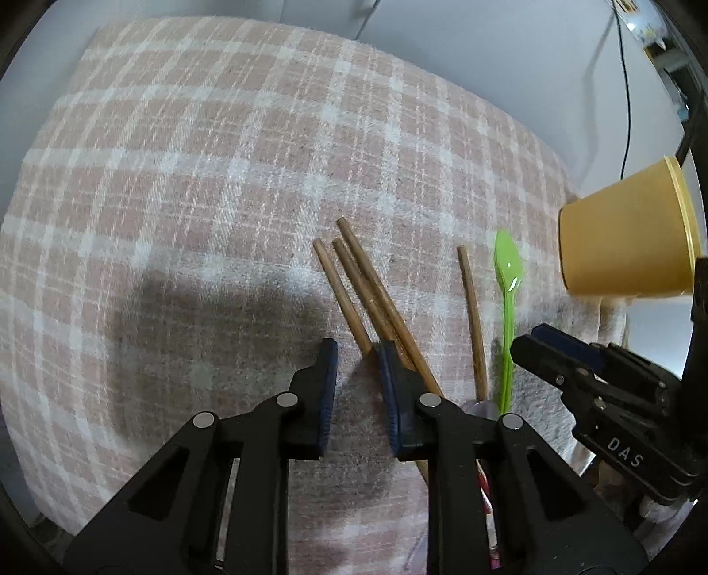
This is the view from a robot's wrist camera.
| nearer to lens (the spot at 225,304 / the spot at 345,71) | The spot at 225,304 |
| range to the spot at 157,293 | 92 millimeters |
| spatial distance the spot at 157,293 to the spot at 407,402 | 104 millimeters |
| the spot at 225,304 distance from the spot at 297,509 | 107 millimeters |
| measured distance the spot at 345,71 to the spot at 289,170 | 82 millimeters |
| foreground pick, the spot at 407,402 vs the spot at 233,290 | The spot at 407,402 |
